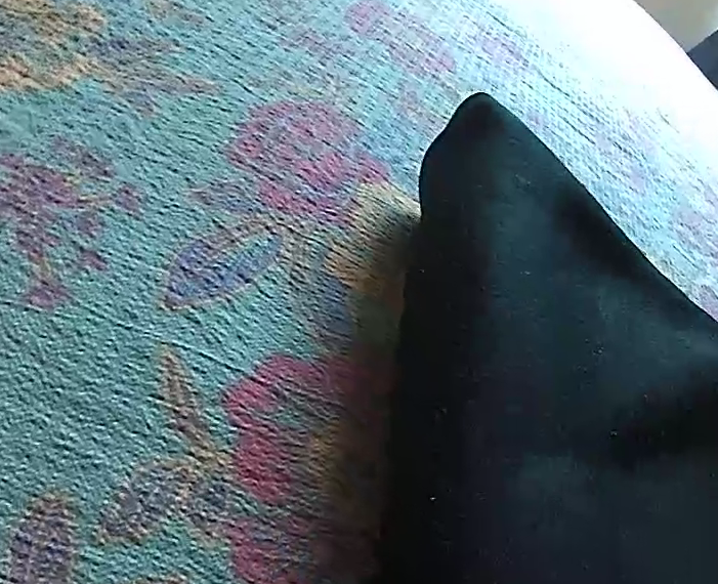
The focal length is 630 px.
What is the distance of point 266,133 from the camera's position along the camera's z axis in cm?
19.1

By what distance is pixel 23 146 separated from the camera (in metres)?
0.138

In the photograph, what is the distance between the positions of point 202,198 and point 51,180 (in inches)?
1.60

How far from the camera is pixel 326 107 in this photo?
217 millimetres

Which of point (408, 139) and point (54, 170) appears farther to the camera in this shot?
point (408, 139)

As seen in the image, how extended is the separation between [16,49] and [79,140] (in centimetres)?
4.2

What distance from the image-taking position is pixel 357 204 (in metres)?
0.197

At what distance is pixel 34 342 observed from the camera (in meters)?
0.116

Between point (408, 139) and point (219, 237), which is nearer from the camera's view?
point (219, 237)

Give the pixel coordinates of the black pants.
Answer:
(559, 491)

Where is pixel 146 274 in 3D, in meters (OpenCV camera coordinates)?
(-0.049, -0.006, 0.141)

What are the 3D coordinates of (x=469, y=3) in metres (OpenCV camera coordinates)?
(0.066, -0.203, 0.399)

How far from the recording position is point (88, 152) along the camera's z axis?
0.487ft

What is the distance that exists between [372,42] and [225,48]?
0.086 metres

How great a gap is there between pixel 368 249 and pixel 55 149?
0.309 ft

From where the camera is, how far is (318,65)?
23.0cm

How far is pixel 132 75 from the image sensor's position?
0.171 metres
